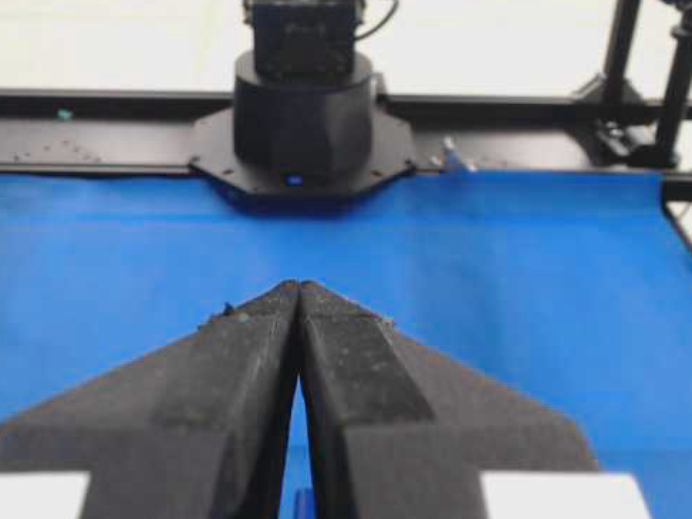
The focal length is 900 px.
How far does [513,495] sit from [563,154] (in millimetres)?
842

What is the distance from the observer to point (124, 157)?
0.845m

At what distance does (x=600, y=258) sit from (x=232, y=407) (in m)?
0.664

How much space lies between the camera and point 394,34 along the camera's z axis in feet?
9.201

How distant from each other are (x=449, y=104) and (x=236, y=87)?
0.268 m

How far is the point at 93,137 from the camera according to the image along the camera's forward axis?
2.885 ft

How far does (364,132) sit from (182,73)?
1947 mm

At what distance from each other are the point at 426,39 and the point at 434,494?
2.800m

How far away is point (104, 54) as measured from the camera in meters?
2.746

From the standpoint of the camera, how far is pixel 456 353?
62.0cm

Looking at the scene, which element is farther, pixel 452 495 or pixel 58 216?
pixel 58 216

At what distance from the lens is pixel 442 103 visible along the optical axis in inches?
37.43

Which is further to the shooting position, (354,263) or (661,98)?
(661,98)

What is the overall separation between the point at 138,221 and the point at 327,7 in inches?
9.16

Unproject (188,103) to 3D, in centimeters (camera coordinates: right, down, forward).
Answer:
(-16.3, -16.2, 92.8)

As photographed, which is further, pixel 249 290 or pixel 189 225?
pixel 189 225

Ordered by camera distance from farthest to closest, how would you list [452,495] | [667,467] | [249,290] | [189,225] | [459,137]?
[459,137] > [189,225] > [249,290] > [667,467] > [452,495]

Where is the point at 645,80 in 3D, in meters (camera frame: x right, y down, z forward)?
(0.344, -0.206, 1.065)

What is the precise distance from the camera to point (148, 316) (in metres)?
0.637

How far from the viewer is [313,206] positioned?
2.507ft

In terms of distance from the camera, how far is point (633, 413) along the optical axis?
577 millimetres

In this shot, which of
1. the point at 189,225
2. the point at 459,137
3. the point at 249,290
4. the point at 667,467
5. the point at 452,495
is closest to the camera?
the point at 452,495

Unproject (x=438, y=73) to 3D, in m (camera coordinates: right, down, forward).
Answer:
(0.255, -0.516, 2.533)
